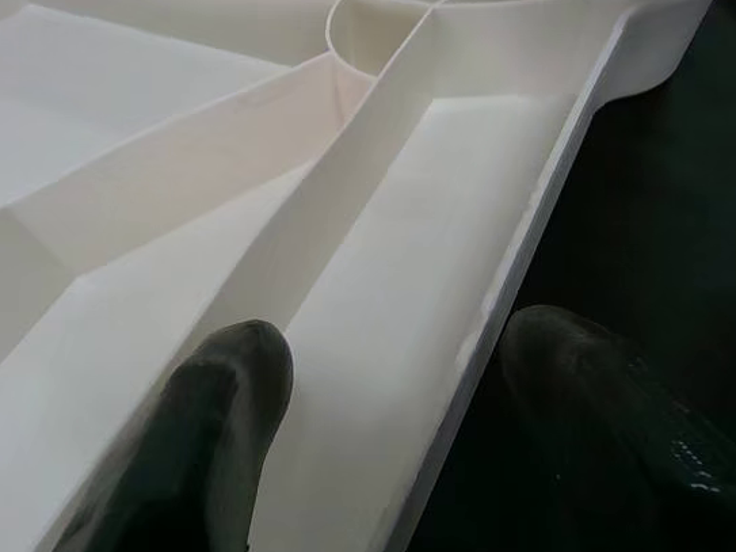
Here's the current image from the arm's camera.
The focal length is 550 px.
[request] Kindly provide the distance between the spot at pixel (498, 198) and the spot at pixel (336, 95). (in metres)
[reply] ~0.065 metres
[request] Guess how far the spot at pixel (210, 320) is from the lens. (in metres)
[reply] Close to 0.121 metres.
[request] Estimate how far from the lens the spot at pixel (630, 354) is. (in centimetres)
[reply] Roughly 7.7 centimetres from the viewpoint.
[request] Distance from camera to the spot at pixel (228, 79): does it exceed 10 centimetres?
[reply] yes
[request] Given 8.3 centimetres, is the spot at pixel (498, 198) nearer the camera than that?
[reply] no
